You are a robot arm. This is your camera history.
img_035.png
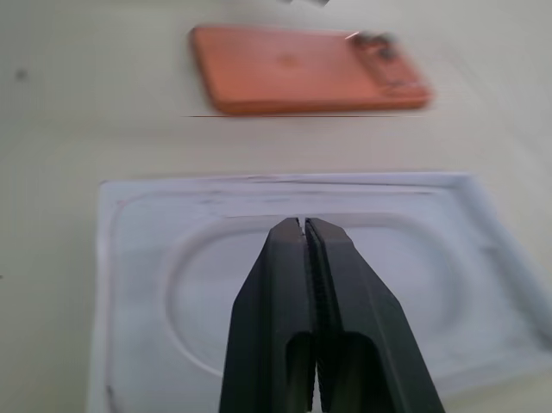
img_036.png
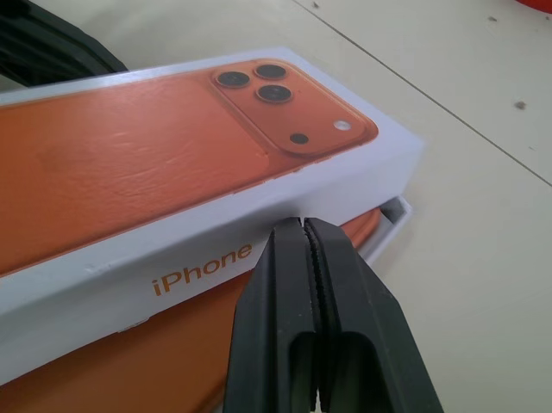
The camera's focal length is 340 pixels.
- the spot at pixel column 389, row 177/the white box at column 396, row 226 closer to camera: the spot at pixel column 389, row 177
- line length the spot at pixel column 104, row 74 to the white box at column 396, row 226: 6 inches
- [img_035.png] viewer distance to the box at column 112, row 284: 5 inches
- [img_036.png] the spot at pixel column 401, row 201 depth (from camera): 6 inches
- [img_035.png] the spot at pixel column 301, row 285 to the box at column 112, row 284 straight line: 3 inches
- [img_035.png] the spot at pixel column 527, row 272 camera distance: 7 inches
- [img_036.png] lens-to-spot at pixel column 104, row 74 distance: 6 inches
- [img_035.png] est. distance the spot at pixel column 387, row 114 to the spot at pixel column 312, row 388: 8 inches
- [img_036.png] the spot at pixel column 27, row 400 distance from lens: 3 inches
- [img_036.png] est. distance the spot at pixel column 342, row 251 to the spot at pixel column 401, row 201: 3 inches
